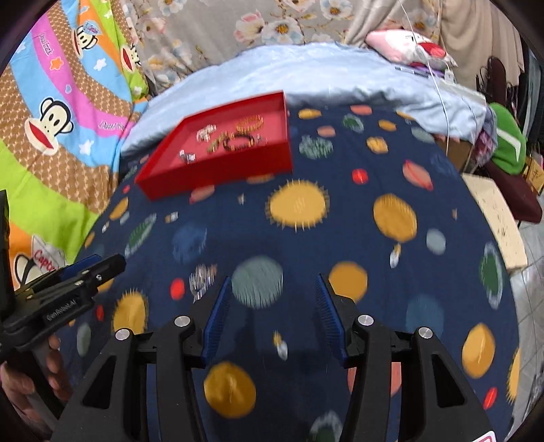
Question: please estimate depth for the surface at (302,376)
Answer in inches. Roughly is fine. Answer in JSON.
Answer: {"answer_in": 5}

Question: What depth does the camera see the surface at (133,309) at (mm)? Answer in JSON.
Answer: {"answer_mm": 191}

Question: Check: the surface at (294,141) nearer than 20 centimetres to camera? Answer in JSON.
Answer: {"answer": false}

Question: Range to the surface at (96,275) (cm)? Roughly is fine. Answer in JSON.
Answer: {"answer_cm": 12}

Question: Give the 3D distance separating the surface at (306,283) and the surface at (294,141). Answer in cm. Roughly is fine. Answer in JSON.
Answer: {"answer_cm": 23}

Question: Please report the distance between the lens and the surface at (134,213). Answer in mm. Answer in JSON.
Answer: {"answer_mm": 303}

